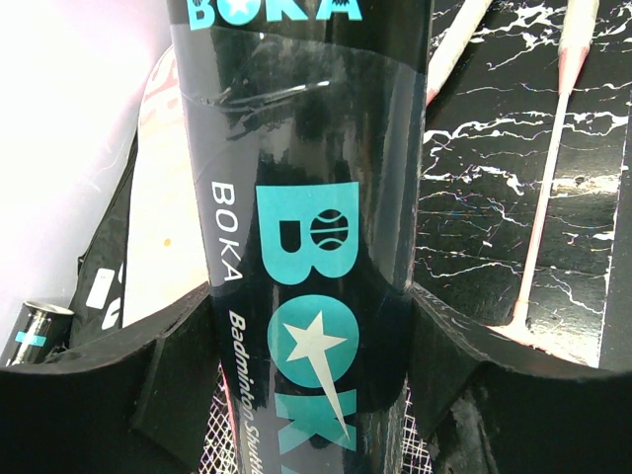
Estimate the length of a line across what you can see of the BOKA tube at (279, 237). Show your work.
Real size ≈ 5.8 cm
Edges: (203, 237), (414, 237)
Size in pixels = 414 - 203 = 211 px
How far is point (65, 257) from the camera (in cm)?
61.9
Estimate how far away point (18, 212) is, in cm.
55.7
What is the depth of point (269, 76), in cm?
7.9
